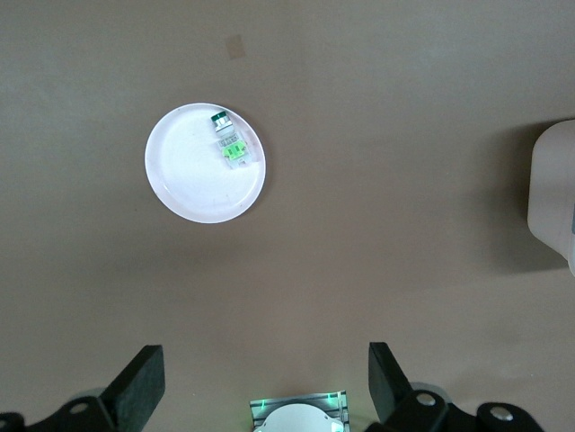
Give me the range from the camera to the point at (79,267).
0.607 m
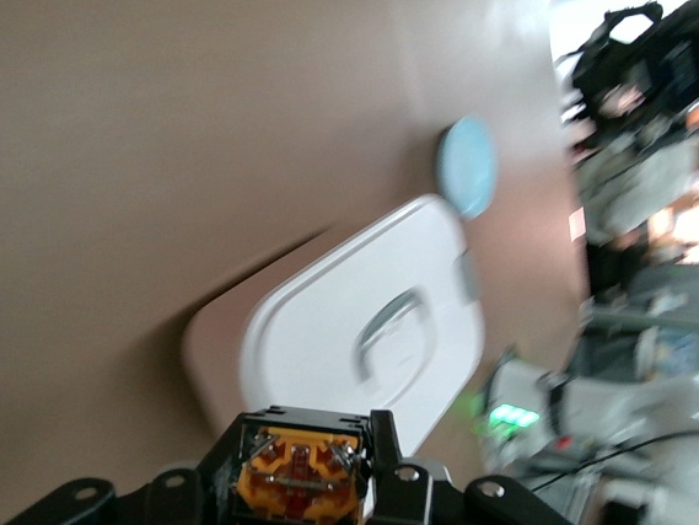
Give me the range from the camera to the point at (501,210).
1.053 m
